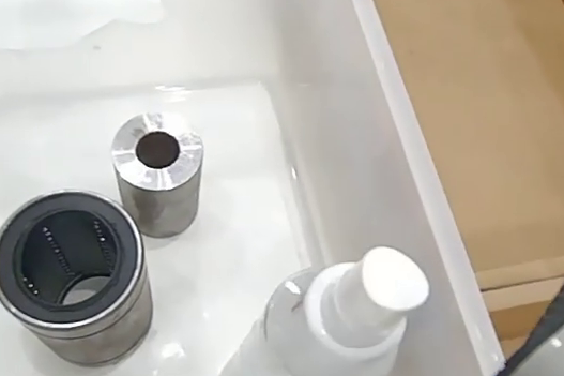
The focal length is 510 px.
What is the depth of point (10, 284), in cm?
16.9
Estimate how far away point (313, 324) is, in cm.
12.2
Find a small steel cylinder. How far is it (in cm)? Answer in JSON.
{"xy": [158, 153], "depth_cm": 21.3}
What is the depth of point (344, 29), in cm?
20.1
